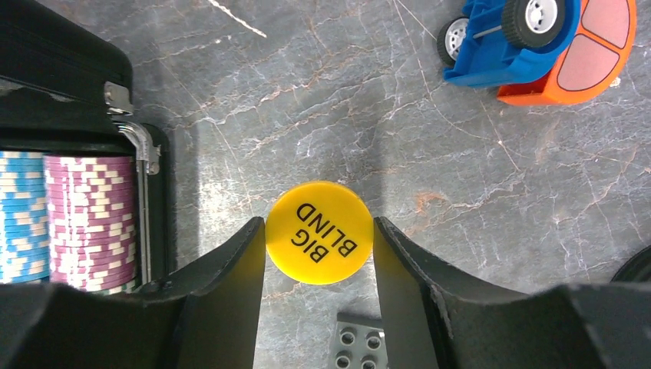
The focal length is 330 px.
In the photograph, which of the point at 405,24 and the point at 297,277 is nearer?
the point at 297,277

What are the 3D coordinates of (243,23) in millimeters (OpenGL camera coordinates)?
(-46, 93, -189)

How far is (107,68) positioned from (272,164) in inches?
3.66

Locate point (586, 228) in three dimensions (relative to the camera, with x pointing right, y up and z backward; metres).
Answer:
(0.159, -0.026, -0.199)

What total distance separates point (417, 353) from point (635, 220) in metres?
0.20

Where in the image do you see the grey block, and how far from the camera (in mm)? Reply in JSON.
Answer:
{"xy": [357, 338], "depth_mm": 201}

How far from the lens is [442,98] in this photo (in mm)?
191

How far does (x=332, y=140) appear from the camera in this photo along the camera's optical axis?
0.20 m

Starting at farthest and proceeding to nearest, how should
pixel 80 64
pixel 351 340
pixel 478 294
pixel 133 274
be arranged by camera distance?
pixel 351 340
pixel 133 274
pixel 80 64
pixel 478 294

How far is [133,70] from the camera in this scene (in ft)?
0.64

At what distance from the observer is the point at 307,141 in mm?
197

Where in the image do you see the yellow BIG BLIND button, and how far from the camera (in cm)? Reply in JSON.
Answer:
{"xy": [319, 232], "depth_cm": 14.8}

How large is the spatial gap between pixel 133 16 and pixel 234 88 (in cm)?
7.0

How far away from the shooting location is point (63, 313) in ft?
0.11

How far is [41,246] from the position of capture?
17.2cm

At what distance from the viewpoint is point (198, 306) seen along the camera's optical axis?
0.06 metres

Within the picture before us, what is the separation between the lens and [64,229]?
157 mm

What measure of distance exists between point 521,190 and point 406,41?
0.363ft

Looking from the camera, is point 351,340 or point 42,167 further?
point 351,340
